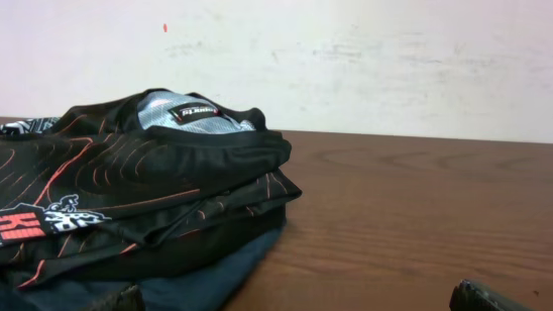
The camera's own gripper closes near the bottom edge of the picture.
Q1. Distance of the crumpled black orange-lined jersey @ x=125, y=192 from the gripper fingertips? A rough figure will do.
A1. 183 millimetres.

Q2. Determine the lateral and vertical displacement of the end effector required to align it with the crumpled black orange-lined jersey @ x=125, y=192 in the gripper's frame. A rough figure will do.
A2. Left: 122 millimetres and down: 35 millimetres.

